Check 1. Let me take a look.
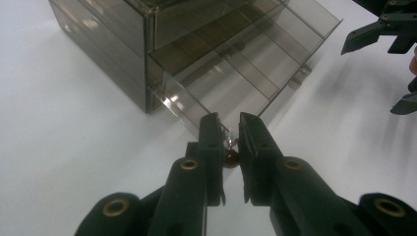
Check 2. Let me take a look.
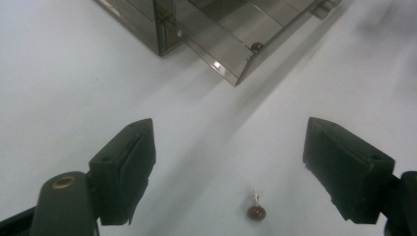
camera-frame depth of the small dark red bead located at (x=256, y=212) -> about 12.9 cm
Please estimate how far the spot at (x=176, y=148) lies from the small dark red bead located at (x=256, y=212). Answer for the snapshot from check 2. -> about 6.6 cm
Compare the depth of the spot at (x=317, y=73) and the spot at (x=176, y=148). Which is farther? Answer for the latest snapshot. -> the spot at (x=317, y=73)
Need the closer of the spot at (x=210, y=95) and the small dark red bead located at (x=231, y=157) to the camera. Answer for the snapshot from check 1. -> the small dark red bead located at (x=231, y=157)
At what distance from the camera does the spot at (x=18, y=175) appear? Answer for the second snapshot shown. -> about 12.8 cm
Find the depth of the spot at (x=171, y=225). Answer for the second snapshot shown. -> about 12.7 cm
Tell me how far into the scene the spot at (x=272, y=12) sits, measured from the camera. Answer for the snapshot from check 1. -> about 27.1 cm
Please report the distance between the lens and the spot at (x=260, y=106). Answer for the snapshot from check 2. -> about 17.5 cm
